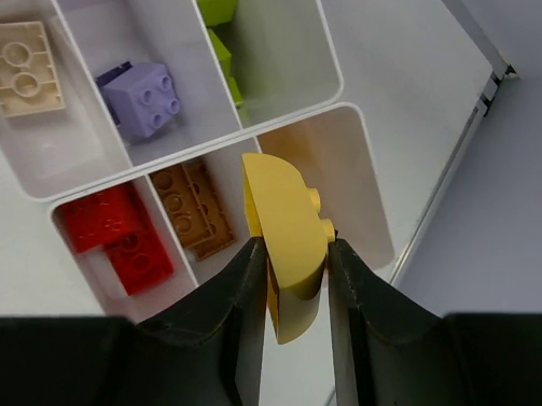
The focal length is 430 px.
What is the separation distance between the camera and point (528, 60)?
44.1 cm

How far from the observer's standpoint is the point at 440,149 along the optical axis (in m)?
0.42

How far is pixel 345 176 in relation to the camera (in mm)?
231

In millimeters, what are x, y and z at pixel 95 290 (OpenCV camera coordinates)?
(-102, 51, 255)

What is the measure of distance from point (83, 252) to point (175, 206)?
6.1 cm

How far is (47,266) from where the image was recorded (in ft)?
0.91

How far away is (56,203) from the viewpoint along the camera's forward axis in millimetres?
204

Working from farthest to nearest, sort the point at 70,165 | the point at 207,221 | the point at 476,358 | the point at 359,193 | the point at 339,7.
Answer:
the point at 339,7, the point at 207,221, the point at 70,165, the point at 359,193, the point at 476,358

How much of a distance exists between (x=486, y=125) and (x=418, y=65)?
141mm

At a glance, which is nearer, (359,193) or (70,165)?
(359,193)

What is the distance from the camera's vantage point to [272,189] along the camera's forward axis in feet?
0.47

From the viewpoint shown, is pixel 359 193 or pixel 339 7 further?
pixel 339 7

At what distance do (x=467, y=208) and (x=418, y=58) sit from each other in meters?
0.17

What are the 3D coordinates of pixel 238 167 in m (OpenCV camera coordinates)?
(-0.018, -0.020, 0.236)

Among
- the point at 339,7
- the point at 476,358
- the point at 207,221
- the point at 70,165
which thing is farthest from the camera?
the point at 339,7

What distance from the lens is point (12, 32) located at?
22.7 cm

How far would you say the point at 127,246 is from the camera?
0.27 meters

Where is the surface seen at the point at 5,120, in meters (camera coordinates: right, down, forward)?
(-0.152, -0.048, 0.249)

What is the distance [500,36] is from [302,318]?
1.423 feet

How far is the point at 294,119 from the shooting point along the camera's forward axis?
19.7 centimetres

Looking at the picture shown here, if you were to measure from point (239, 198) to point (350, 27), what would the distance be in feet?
0.62

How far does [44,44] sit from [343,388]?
0.23 m

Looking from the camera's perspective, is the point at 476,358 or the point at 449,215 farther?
the point at 449,215
